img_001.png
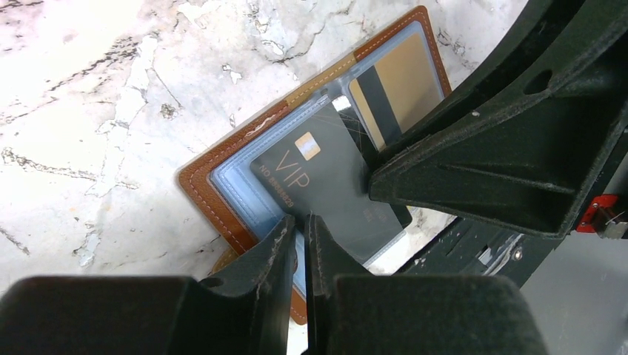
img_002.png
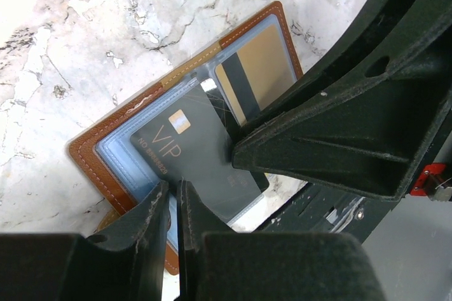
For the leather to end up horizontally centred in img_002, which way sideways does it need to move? right
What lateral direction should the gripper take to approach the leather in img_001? left
